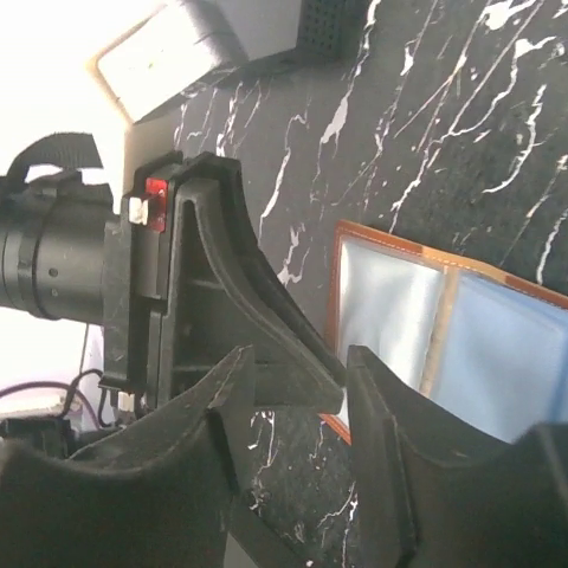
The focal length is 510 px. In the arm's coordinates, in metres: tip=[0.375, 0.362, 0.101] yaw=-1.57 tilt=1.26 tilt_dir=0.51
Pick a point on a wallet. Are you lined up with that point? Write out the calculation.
Wallet: at (505, 349)
Spot straight below the gripper: (445, 347)
Error right in the picture: about 0.027 m
Error up in the picture: about 0.000 m
Picture right, in the arm's axes = (cos(yaw), sin(yaw)) = (cos(-1.57), sin(-1.57)) = (0.001, -1.000)
Picture up, in the arm's axes = (-sin(yaw), cos(yaw)) = (1.000, 0.001)
Move = error right * picture right + error up * picture up = 0.027 * (0.001, -1.000) + 0.000 * (1.000, 0.001) = (0.000, -0.027) m
Target = tip + move = (0.375, 0.362) + (0.000, -0.027) = (0.375, 0.335) m
Length of the move = sqrt(0.000^2 + (-0.027)^2) = 0.027 m
Lined up (within 0.02 m)? 0.027 >= 0.02, so no
